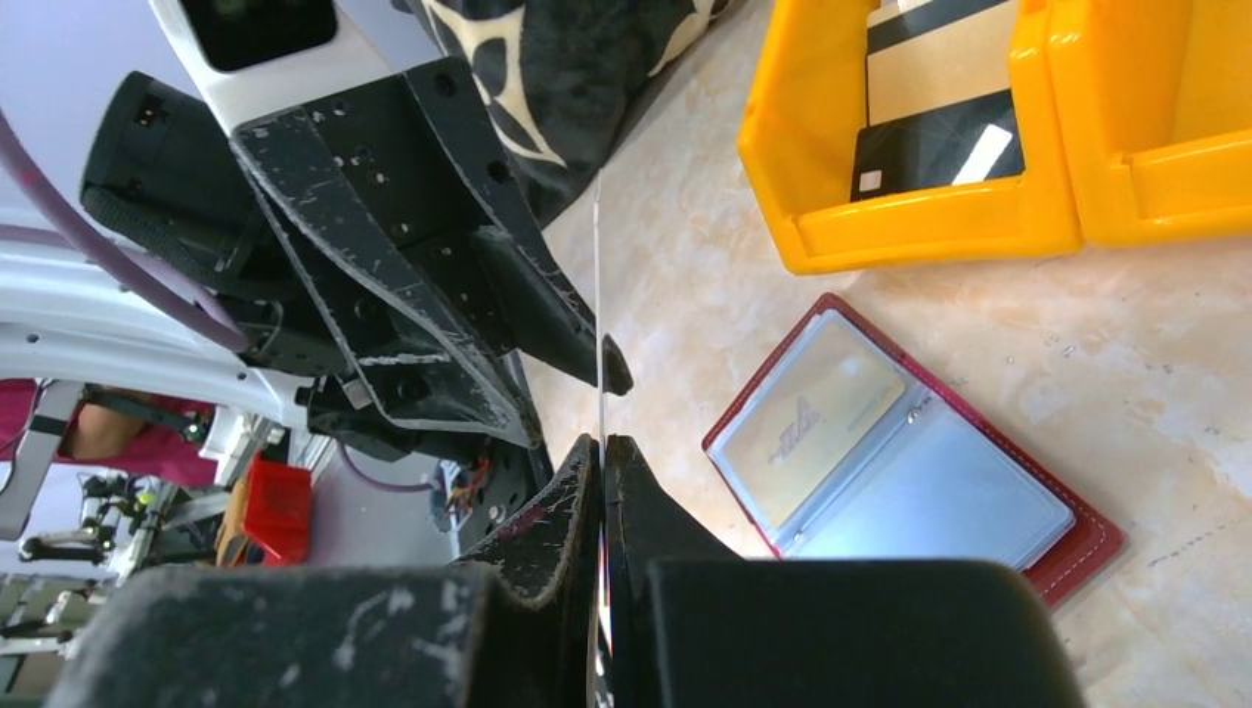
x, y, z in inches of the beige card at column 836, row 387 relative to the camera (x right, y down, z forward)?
(3.6, 0.5, 11.0)
